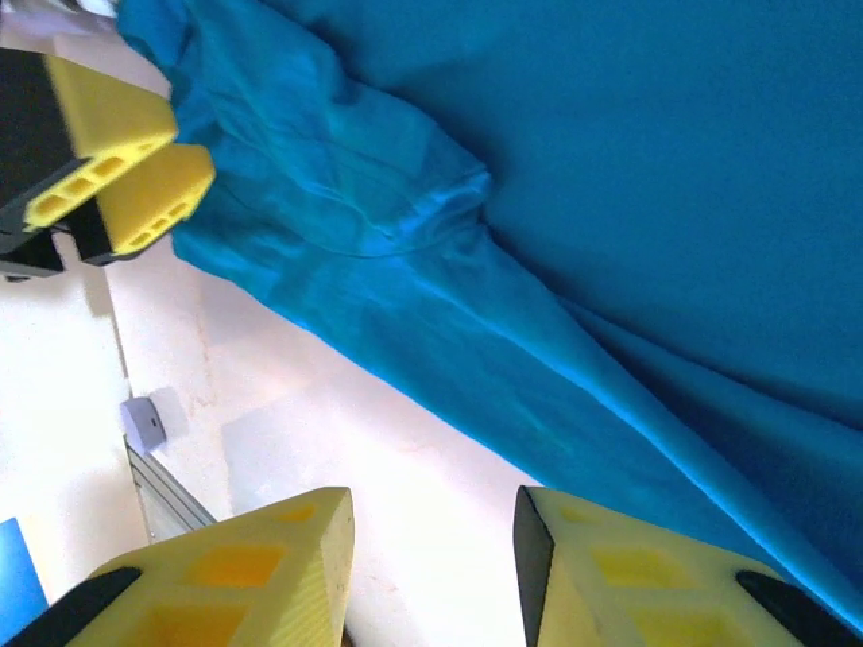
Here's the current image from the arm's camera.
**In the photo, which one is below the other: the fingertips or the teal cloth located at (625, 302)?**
the fingertips

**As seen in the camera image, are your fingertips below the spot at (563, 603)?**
no

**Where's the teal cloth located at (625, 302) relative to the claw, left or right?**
right

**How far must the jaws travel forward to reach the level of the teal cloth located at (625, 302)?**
8.6 centimetres

